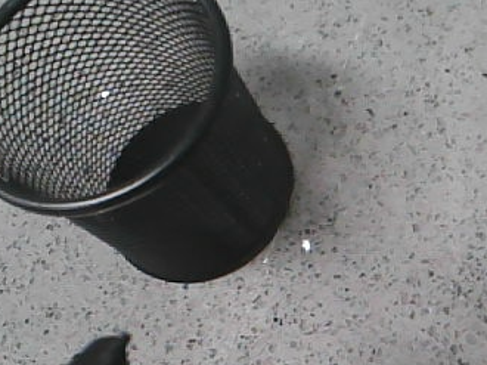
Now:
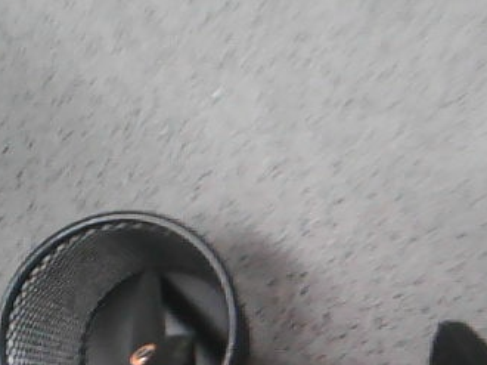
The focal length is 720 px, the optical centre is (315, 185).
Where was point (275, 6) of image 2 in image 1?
out of view
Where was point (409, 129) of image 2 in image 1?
out of view
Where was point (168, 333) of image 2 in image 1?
on the gripper
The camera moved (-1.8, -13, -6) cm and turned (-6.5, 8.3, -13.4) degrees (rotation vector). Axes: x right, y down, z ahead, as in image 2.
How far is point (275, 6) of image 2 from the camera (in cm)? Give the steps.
Match in image 1: out of view, so can't triangulate
Estimated depth ≈ 41.3 cm
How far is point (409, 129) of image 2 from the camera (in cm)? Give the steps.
Match in image 1: out of view, so can't triangulate
Estimated depth ≈ 39.3 cm
